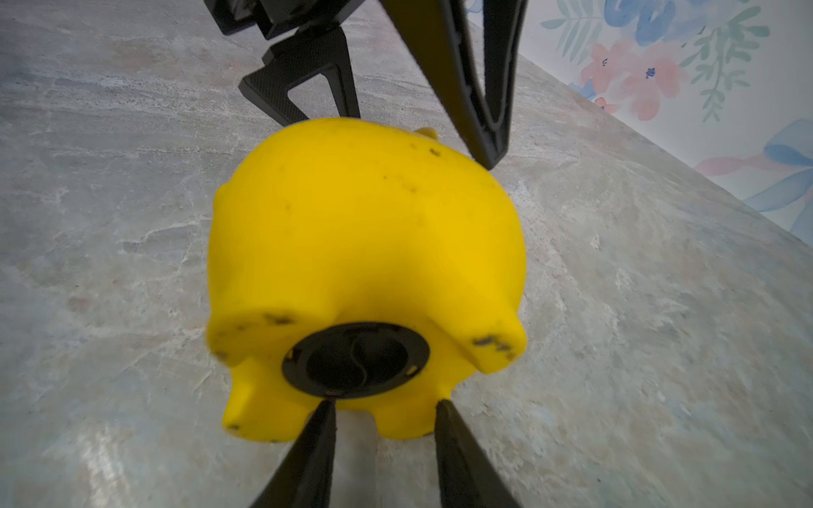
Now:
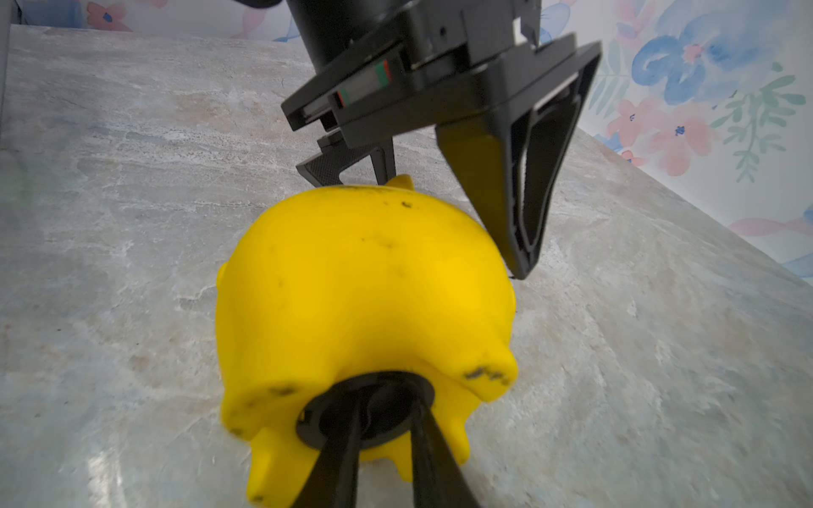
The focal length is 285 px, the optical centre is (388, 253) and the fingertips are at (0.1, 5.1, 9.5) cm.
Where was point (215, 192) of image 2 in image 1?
[160, 139]
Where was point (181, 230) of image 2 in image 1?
[123, 176]
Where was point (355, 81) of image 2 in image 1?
out of view
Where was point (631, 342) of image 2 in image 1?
[592, 271]
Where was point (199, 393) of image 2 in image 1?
[146, 330]
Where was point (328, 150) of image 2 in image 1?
[272, 62]
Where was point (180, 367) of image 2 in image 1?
[125, 307]
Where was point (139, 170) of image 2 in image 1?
[71, 117]
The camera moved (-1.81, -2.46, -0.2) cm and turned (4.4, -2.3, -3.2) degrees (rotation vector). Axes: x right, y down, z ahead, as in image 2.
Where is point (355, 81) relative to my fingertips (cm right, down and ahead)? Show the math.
Same point in image 1: out of view, so can't triangulate
Depth: about 9.5 cm
Right of the camera: about -1.1 cm
Down from the camera: about -5.4 cm
Offset = (right, down, depth) - fingertips = (-1.1, -5.4, 9.5) - (0.1, 5.1, 9.5) = (-1.2, -10.5, 0.0) cm
Between the fingers? no
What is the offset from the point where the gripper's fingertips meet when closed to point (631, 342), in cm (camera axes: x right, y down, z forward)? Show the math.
Same point in image 1: (592, 271)
Lens distortion: small, but non-square pixels can throw off triangulation
Depth: about 22.6 cm
Right of the camera: about 19.4 cm
Down from the camera: about 6.6 cm
Offset = (right, down, depth) - fingertips = (19.4, 6.6, 22.6) - (0.1, 5.1, 9.5) = (19.3, 1.5, 13.1) cm
Between the fingers? no
